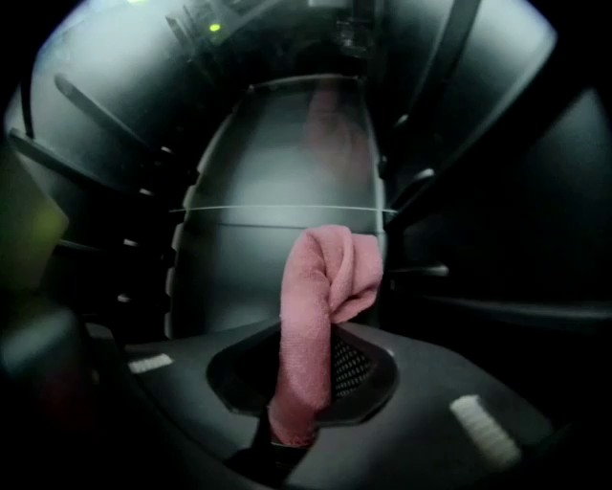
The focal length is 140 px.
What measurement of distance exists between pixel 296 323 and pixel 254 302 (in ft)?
0.324

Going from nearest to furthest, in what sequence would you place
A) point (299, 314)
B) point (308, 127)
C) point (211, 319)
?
point (299, 314) → point (211, 319) → point (308, 127)

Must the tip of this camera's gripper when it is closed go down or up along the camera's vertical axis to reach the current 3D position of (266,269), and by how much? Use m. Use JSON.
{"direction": "up", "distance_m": 0.027}

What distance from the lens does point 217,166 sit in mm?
194

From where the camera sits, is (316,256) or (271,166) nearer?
(316,256)

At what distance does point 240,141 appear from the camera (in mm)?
199

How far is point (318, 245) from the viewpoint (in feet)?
0.302

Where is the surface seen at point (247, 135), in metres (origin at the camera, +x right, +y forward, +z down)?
(-0.103, 0.200, -0.188)

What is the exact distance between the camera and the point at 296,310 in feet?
0.242

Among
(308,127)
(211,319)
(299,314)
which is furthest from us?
(308,127)

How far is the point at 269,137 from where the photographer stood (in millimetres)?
192

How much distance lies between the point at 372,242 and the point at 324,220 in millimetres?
69

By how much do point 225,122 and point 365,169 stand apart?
290 millimetres

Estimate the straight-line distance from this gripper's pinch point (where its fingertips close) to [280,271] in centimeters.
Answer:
5.9

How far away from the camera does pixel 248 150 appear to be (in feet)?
0.627

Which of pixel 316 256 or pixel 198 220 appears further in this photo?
pixel 198 220

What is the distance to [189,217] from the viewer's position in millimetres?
181

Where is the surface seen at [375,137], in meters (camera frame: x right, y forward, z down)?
(0.097, 0.169, -0.157)

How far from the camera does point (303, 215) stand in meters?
0.163

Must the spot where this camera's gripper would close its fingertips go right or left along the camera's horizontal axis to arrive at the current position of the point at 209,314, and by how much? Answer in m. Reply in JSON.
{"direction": "left", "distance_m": 0.117}

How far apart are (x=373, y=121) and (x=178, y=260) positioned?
14.11 inches

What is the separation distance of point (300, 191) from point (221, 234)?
115 mm

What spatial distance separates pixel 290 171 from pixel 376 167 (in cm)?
11.3

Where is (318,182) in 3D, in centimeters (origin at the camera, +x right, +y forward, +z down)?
(1.4, 17.0, -7.9)

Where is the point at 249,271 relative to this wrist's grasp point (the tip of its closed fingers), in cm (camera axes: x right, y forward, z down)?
(-6.0, 5.1, -2.4)

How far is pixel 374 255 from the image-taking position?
9.8 centimetres

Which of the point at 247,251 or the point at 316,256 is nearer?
the point at 316,256
